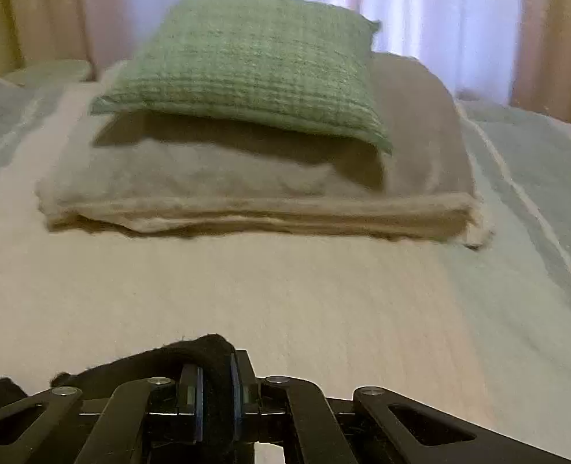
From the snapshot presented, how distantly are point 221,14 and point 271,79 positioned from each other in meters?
0.18

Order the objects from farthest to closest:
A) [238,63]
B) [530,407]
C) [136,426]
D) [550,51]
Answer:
[550,51], [238,63], [530,407], [136,426]

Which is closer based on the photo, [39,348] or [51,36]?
[39,348]

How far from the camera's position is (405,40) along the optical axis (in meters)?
1.40

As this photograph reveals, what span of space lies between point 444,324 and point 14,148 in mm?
938

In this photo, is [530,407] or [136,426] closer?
[136,426]

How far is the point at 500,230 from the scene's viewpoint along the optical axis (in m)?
0.69

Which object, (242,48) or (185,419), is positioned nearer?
(185,419)

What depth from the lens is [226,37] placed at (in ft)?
2.01

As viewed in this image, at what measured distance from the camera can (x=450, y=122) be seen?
0.66 meters

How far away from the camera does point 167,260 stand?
600 millimetres

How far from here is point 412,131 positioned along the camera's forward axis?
635mm

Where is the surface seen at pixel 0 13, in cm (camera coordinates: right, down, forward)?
(-108.3, -90.5, 131.4)

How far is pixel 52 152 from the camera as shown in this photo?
84.2cm

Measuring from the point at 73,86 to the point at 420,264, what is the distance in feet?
3.42

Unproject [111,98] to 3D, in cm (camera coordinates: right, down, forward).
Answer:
(-24.9, -20.1, 58.9)

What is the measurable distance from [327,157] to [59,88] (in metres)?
0.91

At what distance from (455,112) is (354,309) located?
14.75 inches

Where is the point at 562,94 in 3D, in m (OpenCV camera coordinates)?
(1.141, -0.549, 1.444)

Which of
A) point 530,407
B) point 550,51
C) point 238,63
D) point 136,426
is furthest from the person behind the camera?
point 550,51

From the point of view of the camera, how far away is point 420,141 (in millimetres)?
635

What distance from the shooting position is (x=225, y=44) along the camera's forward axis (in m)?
0.60

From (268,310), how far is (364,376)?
146 millimetres
